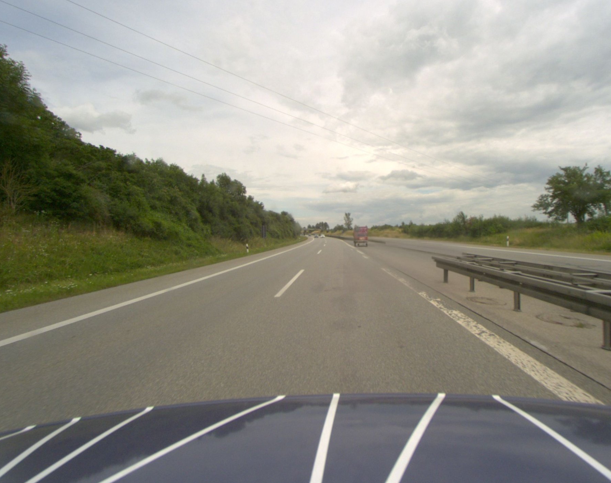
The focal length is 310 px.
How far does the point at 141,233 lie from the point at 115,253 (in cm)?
436

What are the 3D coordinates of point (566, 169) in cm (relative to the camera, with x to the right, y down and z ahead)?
(2556, -704, 2771)

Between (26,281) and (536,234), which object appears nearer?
(26,281)

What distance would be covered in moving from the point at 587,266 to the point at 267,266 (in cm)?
1545

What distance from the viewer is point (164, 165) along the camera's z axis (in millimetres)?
31848

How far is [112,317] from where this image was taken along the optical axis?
741cm

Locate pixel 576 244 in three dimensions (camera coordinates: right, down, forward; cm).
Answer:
(2266, 23, 2365)

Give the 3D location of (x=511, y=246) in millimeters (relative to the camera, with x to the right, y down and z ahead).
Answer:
(19047, 439, 26689)

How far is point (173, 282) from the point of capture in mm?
12806

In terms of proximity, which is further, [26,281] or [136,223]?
[136,223]

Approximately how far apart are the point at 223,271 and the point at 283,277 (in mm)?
4624

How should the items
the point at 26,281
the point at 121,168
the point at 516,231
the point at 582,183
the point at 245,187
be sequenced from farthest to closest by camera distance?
the point at 245,187, the point at 516,231, the point at 582,183, the point at 121,168, the point at 26,281

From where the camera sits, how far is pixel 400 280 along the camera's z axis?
10.2 metres

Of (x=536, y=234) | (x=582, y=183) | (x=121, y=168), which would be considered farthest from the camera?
(x=536, y=234)

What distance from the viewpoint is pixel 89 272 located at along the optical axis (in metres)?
15.7

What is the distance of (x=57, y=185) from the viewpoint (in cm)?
1805

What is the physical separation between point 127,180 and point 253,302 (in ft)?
69.4

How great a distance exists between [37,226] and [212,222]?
18.2m

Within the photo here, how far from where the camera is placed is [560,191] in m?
27.2

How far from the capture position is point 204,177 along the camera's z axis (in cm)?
3520

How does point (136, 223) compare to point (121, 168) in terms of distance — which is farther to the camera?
point (121, 168)

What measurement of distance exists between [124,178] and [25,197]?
24.9ft

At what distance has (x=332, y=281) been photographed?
10.9 metres
